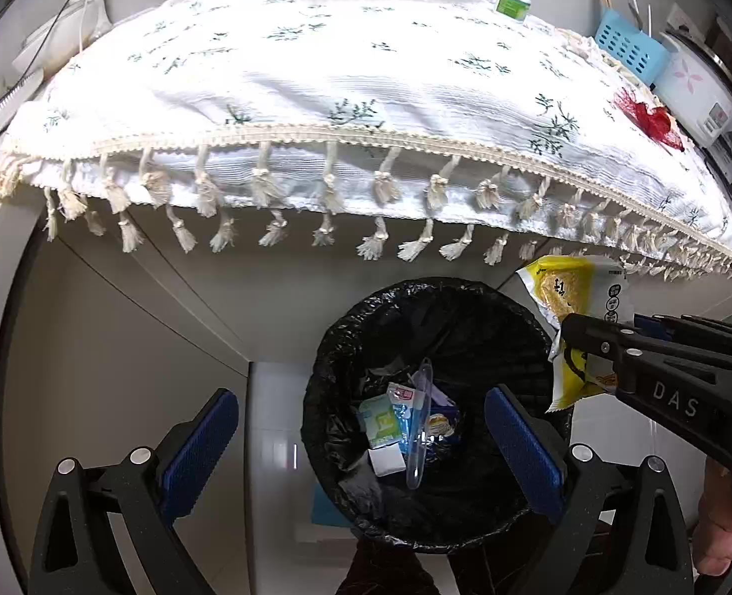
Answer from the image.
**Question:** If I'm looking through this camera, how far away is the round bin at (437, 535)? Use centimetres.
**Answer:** 22.9 cm

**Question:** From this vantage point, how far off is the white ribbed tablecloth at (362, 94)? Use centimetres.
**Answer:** 11.7 cm

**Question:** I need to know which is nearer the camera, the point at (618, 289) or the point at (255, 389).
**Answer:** the point at (618, 289)

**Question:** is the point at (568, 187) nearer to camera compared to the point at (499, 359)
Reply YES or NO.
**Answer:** YES

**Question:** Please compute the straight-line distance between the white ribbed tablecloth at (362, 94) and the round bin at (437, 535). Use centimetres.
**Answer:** 34.9 cm

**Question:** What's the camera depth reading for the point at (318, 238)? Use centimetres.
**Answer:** 18.9 cm

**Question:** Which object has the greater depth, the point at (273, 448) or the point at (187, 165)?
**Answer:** the point at (273, 448)

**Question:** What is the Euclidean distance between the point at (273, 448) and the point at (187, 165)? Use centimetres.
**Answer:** 82.4 cm

